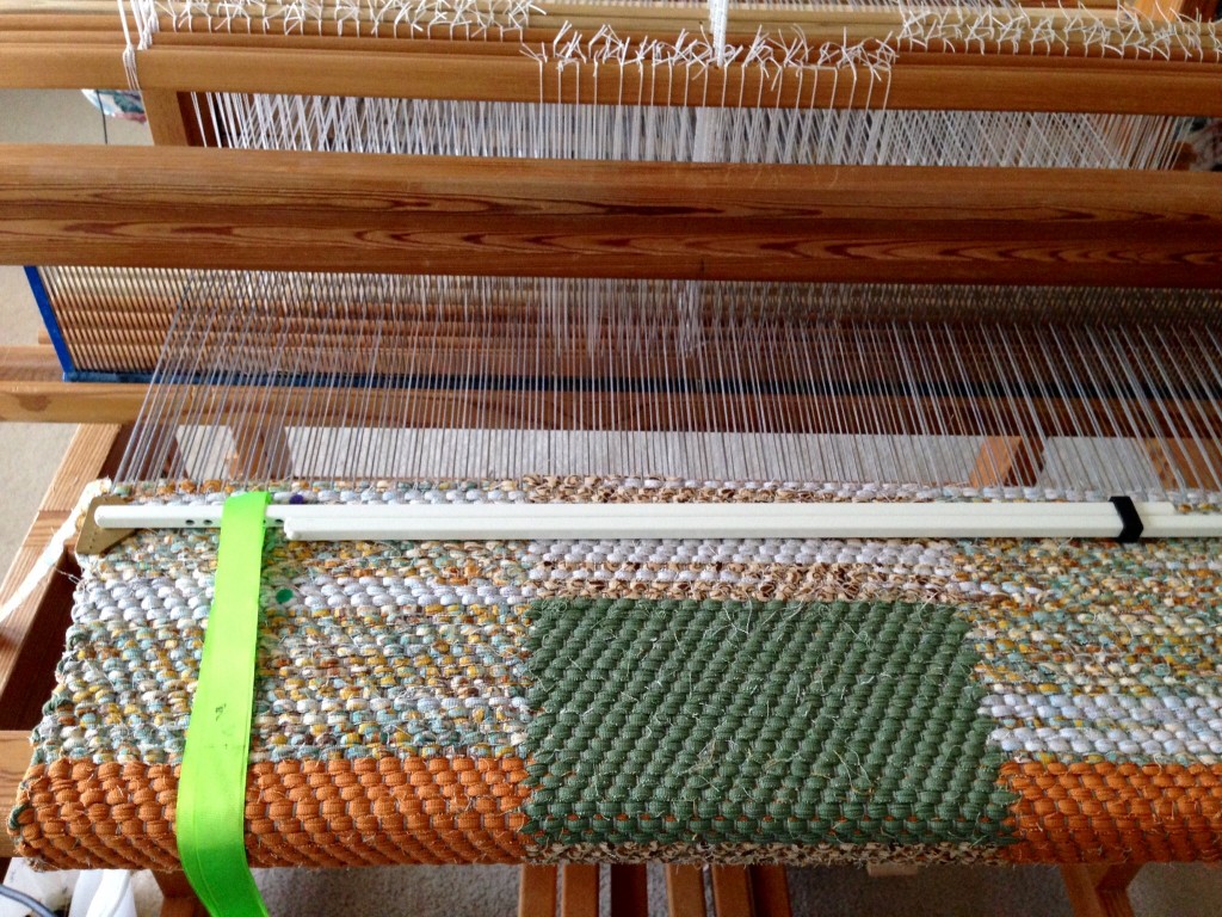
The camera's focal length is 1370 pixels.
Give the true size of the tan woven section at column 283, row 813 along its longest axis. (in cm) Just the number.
25.9
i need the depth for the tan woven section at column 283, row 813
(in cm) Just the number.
70.1
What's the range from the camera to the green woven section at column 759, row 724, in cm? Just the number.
73.1
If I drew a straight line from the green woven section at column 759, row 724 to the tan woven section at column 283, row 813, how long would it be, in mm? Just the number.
253
